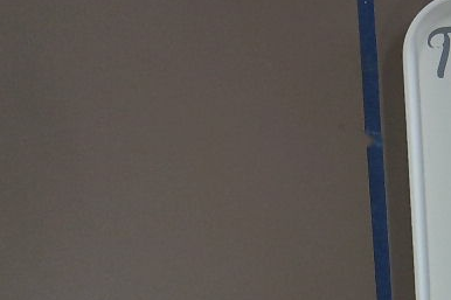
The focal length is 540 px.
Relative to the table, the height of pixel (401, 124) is 0.000 metres.
